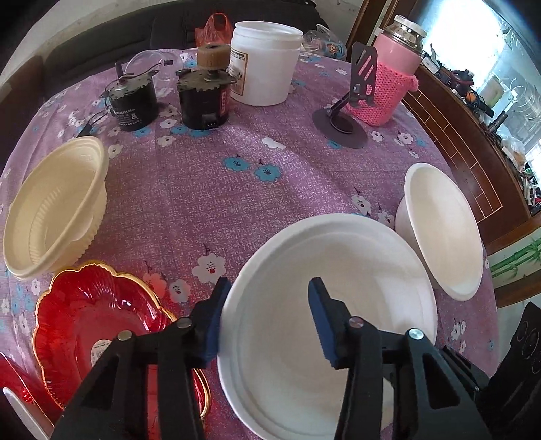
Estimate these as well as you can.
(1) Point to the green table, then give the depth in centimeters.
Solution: No green table in view, so I can't say.
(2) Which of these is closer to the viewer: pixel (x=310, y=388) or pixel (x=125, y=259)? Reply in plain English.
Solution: Of pixel (x=310, y=388) and pixel (x=125, y=259), the camera is closer to pixel (x=310, y=388).
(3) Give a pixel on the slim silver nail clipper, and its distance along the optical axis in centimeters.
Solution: I can't answer that: there isn't a slim silver nail clipper in the photo.
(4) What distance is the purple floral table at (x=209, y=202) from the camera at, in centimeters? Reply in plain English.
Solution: The purple floral table at (x=209, y=202) lies at roughly 17.0 cm from the camera.
